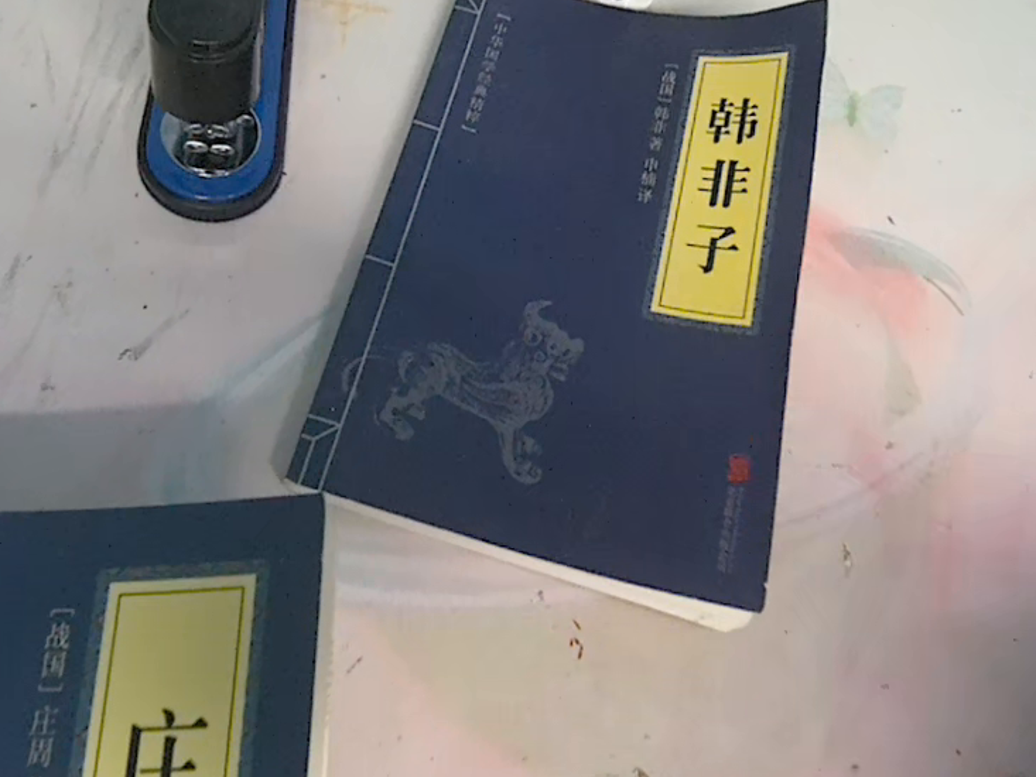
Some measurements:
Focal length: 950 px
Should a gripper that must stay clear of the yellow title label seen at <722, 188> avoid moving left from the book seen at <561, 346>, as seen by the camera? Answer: No.
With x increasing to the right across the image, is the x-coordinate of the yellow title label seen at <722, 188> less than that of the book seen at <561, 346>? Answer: No.
